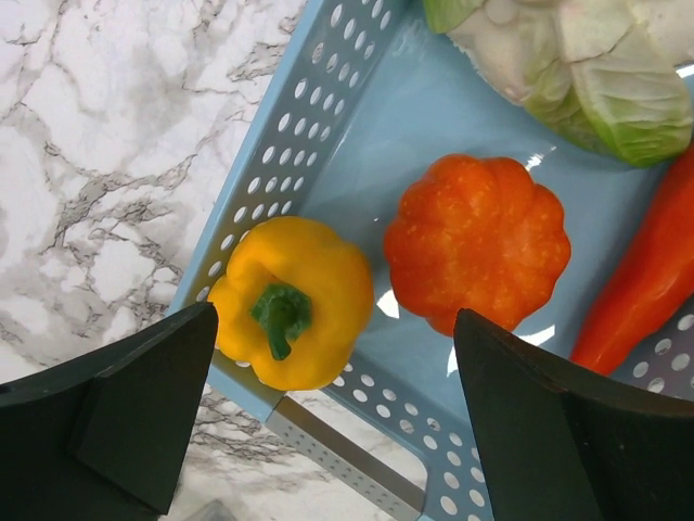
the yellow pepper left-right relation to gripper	Left.
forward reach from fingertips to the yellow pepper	2.5cm.
